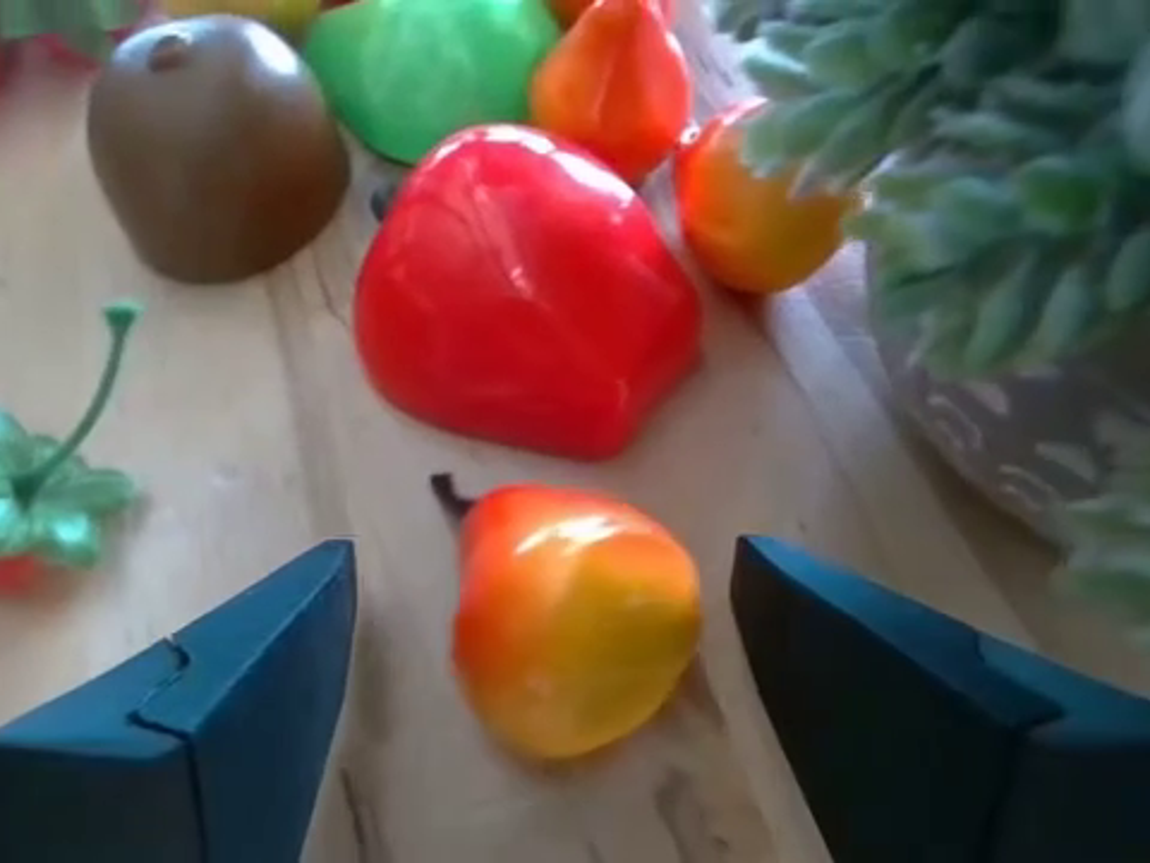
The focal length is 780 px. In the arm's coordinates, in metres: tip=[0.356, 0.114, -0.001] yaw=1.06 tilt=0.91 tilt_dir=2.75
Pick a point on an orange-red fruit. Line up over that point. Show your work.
Orange-red fruit: at (576, 617)
Where the gripper would land: (560, 562)
Gap right in the image ~ 0.002 m
Gap up in the image ~ -0.014 m
Image right, in the arm's axes = (cos(yaw), sin(yaw)) = (cos(1.06), sin(1.06)) = (0.489, 0.872)
Image up, in the arm's axes = (-sin(yaw), cos(yaw)) = (-0.872, 0.489)
Move = gap right * image right + gap up * image up = 0.002 * (0.489, 0.872) + (-0.014) * (-0.872, 0.489) = (0.013, -0.005) m
Goal = tip + move = (0.356, 0.114) + (0.013, -0.005) = (0.369, 0.109) m
Distance to move = sqrt(0.013**2 + (-0.005)**2) = 0.014 m
Already lined up (within 0.02 m)? 0.014 < 0.02, so yes
